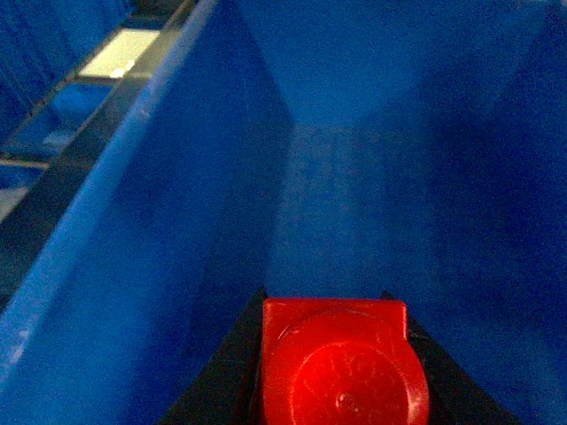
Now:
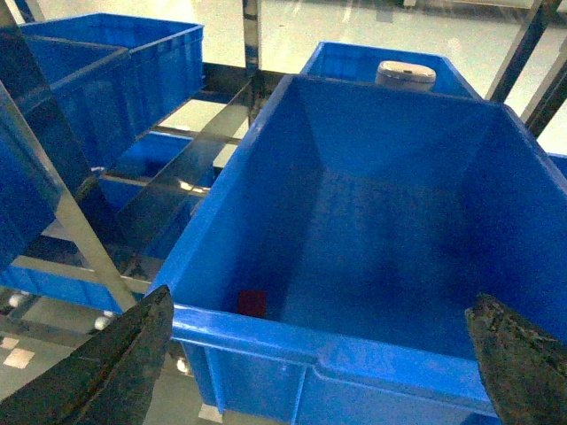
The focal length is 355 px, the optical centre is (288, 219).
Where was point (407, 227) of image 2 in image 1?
[416, 202]
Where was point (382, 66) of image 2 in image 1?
out of view
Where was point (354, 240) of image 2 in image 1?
[341, 232]
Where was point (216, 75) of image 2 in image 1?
out of view
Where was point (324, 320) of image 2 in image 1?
hidden
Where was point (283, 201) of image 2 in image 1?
[238, 180]
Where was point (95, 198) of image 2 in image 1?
out of view
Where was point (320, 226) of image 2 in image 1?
[291, 215]
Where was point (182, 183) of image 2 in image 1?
hidden
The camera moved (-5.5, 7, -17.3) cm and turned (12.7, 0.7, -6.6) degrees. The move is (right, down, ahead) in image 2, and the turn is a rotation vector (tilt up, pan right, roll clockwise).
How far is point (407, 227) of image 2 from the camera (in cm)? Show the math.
Same point in image 1: (416, 202)
Lens distortion: small
With the camera's turn undone = (416, 202) rotated by (-12.7, -0.7, 6.6) degrees = (410, 296)
Disparity in y = 296 - 227 = 69 px
Pixels from centre = 296 - 219 = 77 px
Depth = (focal length * move down - pixels from centre * move ahead) / disparity = (355 * 7 - 77 * (-17.3)) / 69 = (2485 - (-1332.1)) / 69 = 3817.1 / 69 = 55.3 cm
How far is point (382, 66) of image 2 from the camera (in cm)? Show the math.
Same point in image 1: out of view, so can't triangulate
Estimated depth ~ 81.7 cm
